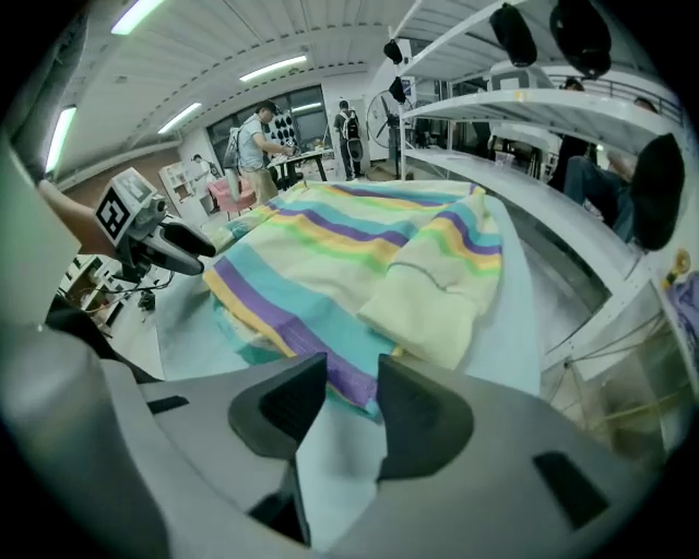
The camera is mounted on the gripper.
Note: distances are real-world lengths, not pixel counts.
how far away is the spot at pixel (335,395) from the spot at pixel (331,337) Around 4.6 cm, point to point.
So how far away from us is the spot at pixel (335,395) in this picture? Looks like 10.2 cm.
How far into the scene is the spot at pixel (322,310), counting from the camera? It's 15.2 cm away.
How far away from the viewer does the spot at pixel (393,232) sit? Depth: 22.2 cm.
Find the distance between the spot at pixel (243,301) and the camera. About 17.0 cm from the camera.
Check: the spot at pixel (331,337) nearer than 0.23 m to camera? yes
